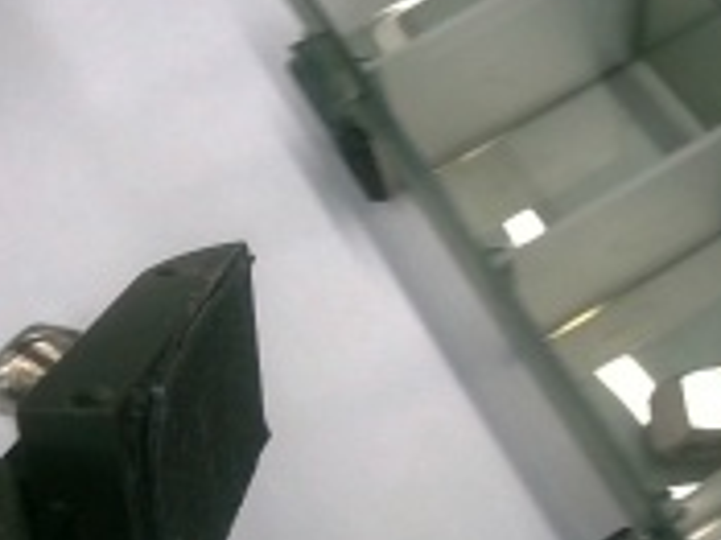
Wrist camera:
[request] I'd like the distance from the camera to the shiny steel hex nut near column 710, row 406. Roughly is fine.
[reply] 15 centimeters
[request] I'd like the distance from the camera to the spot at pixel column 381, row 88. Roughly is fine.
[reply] 17 centimeters
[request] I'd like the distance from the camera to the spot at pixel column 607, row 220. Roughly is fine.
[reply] 15 centimeters
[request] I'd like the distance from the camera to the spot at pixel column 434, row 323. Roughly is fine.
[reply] 19 centimeters
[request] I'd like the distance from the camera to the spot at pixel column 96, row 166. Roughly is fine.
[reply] 23 centimeters
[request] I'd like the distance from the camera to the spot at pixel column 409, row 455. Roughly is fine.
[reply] 18 centimeters
